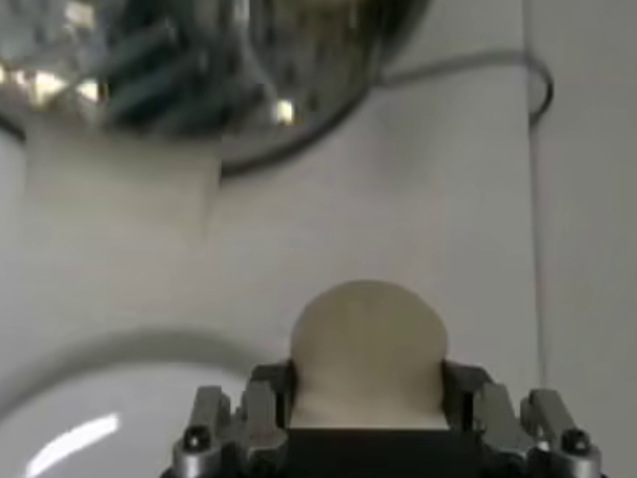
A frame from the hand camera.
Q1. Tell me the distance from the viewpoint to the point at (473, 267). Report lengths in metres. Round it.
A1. 0.51

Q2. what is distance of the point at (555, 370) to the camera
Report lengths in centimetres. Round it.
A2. 52

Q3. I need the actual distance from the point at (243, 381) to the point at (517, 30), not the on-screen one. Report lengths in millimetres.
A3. 431

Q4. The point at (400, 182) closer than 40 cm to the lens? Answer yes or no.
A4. No.

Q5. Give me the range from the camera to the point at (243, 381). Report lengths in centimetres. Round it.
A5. 43

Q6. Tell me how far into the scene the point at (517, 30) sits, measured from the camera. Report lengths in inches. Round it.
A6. 22

